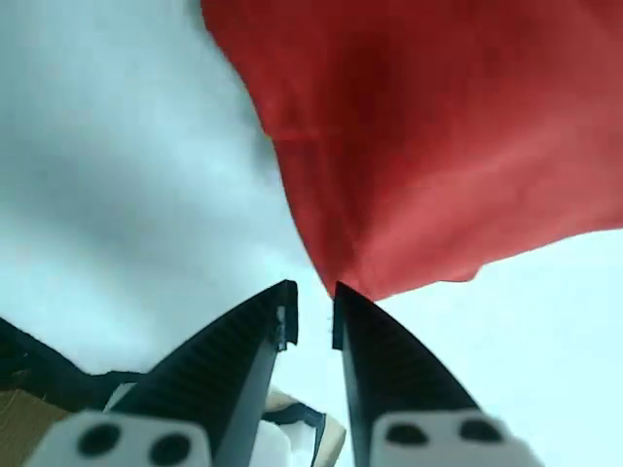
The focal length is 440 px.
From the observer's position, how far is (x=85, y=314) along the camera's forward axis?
0.190 meters

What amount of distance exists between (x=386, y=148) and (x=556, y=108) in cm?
4.6

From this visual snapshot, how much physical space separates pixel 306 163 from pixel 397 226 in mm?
37

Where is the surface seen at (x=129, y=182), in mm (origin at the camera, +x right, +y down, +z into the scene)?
(-59, -15, 150)

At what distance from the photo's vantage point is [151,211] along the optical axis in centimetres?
15.6

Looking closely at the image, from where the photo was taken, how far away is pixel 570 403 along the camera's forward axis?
0.193m

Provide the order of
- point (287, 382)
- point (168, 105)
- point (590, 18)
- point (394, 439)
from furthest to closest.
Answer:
1. point (287, 382)
2. point (168, 105)
3. point (590, 18)
4. point (394, 439)

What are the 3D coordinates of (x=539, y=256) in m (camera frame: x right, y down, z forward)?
(0.079, 0.010, 0.151)

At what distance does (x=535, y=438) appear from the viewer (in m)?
0.210

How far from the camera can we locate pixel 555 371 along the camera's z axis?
182 millimetres

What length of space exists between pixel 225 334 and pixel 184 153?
64 millimetres

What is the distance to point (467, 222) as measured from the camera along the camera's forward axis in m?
0.146

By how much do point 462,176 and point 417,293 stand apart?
0.051m

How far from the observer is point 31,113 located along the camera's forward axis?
0.455 feet

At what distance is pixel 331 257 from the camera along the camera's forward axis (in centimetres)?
15.5

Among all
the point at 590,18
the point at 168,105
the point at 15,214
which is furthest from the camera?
the point at 15,214

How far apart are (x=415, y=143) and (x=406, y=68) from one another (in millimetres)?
21

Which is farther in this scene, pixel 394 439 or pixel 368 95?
pixel 368 95

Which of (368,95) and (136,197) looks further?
(136,197)

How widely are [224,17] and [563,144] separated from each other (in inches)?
3.98

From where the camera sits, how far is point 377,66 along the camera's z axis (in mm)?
121

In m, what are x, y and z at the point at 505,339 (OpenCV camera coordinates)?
(0.078, 0.044, 0.174)
